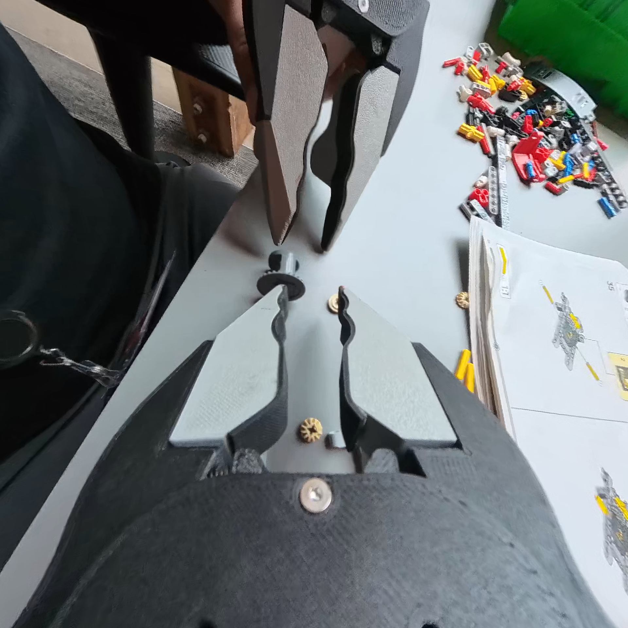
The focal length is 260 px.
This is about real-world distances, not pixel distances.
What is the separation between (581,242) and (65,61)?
1.627 metres

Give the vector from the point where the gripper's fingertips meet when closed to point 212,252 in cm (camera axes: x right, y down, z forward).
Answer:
(-6.5, -2.5, 1.7)

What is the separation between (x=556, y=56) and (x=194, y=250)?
502 millimetres

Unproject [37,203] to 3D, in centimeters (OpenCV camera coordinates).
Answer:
(-15.6, -6.2, 14.8)

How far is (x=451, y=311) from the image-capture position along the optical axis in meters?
0.200

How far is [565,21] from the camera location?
0.301 m

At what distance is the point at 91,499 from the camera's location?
0.171ft

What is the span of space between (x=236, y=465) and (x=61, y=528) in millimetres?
129

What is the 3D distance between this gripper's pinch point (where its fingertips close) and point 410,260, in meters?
0.096

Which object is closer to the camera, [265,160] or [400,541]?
[400,541]

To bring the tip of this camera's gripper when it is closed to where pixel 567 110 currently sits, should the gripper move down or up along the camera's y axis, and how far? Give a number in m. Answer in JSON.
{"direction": "up", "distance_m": 0.218}

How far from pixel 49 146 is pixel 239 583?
0.764 ft

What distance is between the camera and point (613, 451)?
0.190 m

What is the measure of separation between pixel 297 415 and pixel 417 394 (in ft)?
0.313

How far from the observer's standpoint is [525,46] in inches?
13.15

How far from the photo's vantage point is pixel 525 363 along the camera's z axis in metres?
0.192

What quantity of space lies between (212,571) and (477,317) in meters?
0.214

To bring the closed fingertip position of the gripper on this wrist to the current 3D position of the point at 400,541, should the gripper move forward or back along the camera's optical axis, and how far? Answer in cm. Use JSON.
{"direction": "back", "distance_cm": 10.9}

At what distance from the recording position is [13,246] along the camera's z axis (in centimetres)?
13.9

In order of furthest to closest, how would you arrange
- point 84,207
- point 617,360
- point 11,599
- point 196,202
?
1. point 196,202
2. point 617,360
3. point 84,207
4. point 11,599

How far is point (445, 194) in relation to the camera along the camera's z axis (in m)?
0.234

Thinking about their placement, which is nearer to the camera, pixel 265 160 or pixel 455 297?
pixel 265 160

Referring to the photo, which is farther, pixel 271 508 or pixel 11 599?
pixel 11 599

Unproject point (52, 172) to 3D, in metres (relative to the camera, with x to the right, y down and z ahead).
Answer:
(-0.155, -0.084, 0.156)

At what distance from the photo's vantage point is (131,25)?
0.220 metres

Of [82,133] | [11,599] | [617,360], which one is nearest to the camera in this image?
[11,599]

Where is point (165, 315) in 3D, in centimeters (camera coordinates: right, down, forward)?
(-8.6, 0.1, 15.2)
